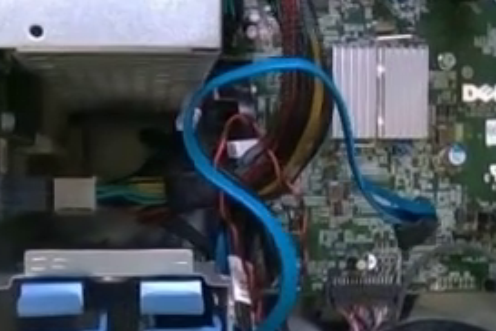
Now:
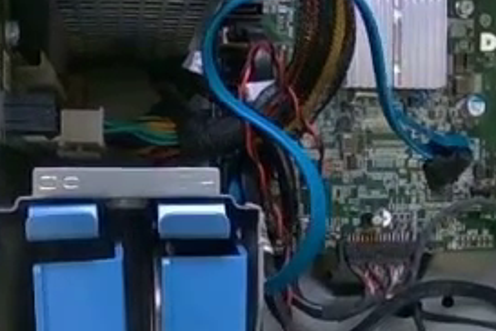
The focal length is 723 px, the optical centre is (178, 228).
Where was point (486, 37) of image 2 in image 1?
[467, 88]
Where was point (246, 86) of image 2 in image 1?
[228, 151]
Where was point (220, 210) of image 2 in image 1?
[196, 287]
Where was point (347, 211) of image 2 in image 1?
[334, 255]
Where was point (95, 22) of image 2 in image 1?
[89, 93]
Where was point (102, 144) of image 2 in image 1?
[95, 207]
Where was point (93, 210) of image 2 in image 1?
[79, 288]
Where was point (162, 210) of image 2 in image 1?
[143, 287]
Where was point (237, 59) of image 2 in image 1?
[225, 117]
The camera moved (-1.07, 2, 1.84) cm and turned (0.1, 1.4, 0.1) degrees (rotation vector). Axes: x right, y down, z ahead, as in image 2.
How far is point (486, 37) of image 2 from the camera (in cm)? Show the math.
In image 1: (467, 88)
Lens distortion: small
With the camera's turn undone = (467, 88) rotated by (-0.1, -1.4, -0.1) degrees = (446, 90)
Shift in y = 90 - 37 = 53 px
Pixels from centre = 90 - 228 = -138 px
Depth = (focal length * move down - pixels from centre * move ahead) / shift = (723 * 2 - (-138) * 1.84) / 53 = (1446 - (-253.92)) / 53 = 1699.92 / 53 = 32.1 cm
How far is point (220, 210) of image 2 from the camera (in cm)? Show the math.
In image 1: (196, 287)
Lens distortion: small
With the camera's turn undone = (196, 287) rotated by (-0.1, -1.4, -0.1) degrees = (178, 288)
Shift in y = 288 - 210 = 78 px
Pixels from centre = 288 - 228 = 60 px
Depth = (focal length * move down - pixels from centre * move ahead) / shift = (723 * 2 - 60 * 1.84) / 78 = (1446 - 110.4) / 78 = 1335.6 / 78 = 17.1 cm
